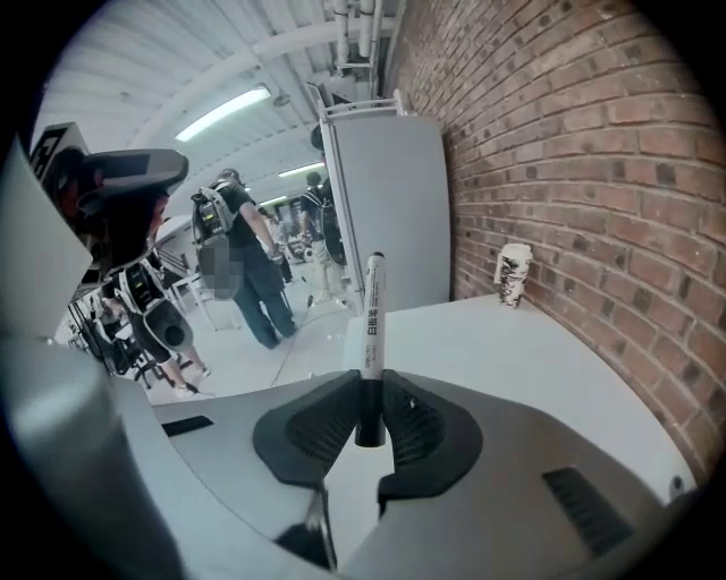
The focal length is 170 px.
Is the marker at (372, 323) located more distant from the camera compared to the point at (526, 335)?
Options: Yes | No
Answer: No
Estimate, in the real 3D scene, the distance from the marker at (372, 323) to the point at (337, 204).
Options: 131 centimeters | 39 centimeters | 72 centimeters
Answer: 72 centimeters
Quick one: depth of the point at (340, 314)?
Options: 201 centimeters | 120 centimeters | 564 centimeters | 337 centimeters
Answer: 201 centimeters
Where along the depth axis is the point at (467, 162), counting from the camera?
Options: 58 centimeters | 27 centimeters
Answer: 58 centimeters
Find the depth of the point at (438, 215).
Options: 75 centimeters | 137 centimeters | 41 centimeters
Answer: 75 centimeters
